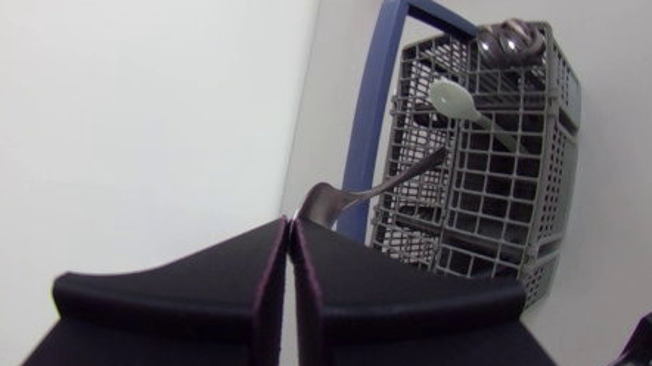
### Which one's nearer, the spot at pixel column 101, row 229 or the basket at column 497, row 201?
The basket at column 497, row 201

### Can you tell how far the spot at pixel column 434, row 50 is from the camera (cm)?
25.6 cm

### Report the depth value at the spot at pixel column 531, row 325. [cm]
26.4 cm

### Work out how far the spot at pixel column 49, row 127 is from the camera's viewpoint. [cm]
41.8 cm

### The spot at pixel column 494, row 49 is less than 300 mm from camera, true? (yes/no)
Yes

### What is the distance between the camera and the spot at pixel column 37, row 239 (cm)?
42.9 cm

